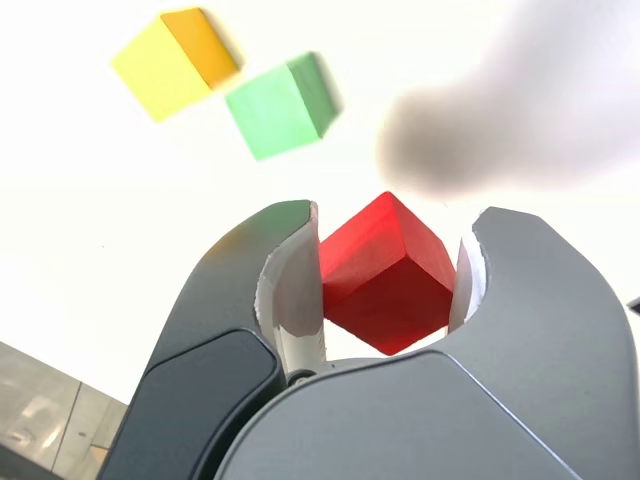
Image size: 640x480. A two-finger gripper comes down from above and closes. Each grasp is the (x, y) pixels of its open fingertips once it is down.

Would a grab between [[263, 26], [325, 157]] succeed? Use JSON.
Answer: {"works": true}

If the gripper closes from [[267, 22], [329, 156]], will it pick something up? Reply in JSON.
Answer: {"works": true}

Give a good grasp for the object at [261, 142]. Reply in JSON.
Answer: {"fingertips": [[271, 43], [300, 150]]}

